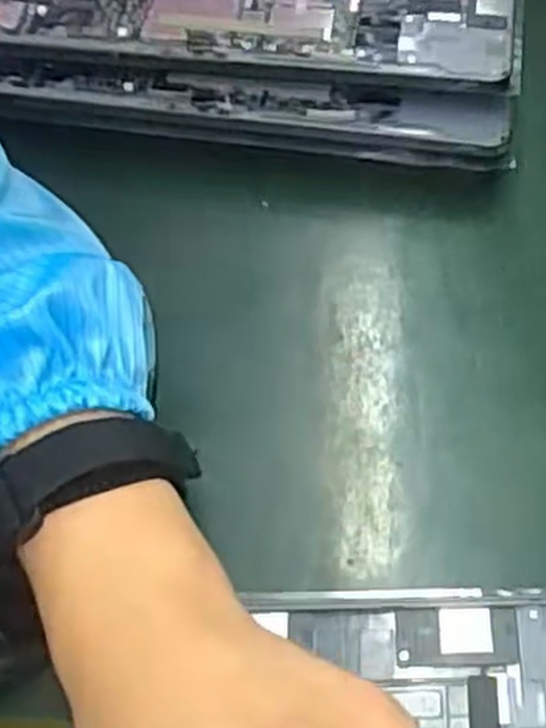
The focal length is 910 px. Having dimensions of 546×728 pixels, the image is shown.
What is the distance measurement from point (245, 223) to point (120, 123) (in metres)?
0.075

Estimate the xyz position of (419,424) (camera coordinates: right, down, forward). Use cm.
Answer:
(6.0, 2.5, 36.4)

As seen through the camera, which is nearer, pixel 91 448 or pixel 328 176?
pixel 91 448

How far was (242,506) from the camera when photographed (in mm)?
349

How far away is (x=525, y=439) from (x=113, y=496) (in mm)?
165

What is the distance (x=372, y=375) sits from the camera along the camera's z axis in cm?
37.4

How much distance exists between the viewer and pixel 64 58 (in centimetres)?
43.0

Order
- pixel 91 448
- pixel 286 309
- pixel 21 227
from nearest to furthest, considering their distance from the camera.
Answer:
1. pixel 91 448
2. pixel 21 227
3. pixel 286 309

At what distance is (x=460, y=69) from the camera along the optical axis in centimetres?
38.9

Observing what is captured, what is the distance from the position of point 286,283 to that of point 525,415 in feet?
0.386

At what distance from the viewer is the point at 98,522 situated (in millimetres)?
289

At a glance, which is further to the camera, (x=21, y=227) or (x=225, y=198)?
(x=225, y=198)

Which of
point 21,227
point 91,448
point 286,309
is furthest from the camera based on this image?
point 286,309

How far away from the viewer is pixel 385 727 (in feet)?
0.775

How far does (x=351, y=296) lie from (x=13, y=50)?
0.194 meters

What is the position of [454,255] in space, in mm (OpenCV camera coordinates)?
(82, -49, 401)

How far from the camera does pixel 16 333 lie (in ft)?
1.003

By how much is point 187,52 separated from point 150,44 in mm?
18

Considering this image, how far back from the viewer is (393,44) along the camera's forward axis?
0.400 m

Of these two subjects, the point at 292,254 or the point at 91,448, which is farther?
the point at 292,254

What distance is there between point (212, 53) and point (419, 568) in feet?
0.804

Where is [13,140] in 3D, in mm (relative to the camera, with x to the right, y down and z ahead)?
(-116, -102, 429)

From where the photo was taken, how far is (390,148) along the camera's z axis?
40.2 cm
